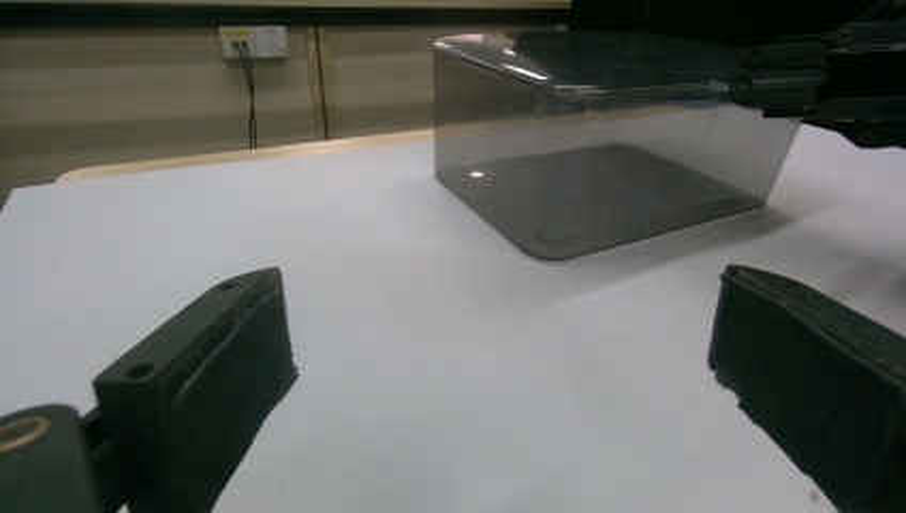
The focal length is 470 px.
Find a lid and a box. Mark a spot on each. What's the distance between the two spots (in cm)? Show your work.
Lid: pixel (578, 63), depth ~ 27.1 cm
Box: pixel (601, 152), depth ~ 24.8 cm
Offset across the image ~ 5.8 cm
Depth offset = 27.1 - 24.8 = 2.3 cm
Total distance = sqrt(offset across the image**2 + depth offset**2) = sqrt(5.8**2 + 2.3**2) = 6.2 cm
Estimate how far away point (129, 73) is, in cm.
118.4
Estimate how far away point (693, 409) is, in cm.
19.0
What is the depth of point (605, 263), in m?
0.280
